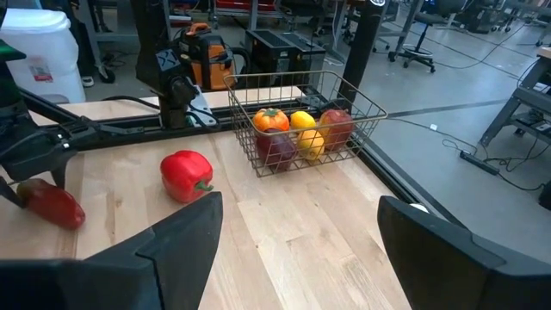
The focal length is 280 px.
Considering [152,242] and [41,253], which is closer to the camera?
[152,242]

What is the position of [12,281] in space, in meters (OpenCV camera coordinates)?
(-0.033, 0.015, 0.034)

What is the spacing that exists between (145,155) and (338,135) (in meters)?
0.397

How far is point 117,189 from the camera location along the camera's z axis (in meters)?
0.468

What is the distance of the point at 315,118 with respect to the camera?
0.724 meters

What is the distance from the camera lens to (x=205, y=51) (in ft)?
6.363

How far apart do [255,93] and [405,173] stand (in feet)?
5.247

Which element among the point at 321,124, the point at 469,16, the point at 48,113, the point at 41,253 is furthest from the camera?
the point at 469,16

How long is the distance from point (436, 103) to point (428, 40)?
271.7 cm

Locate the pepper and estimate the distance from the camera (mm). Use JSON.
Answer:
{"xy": [52, 205], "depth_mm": 393}

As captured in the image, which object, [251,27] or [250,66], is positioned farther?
[251,27]

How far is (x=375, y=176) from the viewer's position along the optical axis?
591 millimetres

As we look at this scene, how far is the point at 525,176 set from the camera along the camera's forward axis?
85.03 inches

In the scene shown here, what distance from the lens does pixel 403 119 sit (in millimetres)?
2672

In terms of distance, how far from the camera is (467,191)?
194.8cm

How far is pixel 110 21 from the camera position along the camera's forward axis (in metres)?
2.773

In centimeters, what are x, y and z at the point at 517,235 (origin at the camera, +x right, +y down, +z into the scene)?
(147.4, 48.6, 168.7)

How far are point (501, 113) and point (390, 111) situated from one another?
0.901 metres
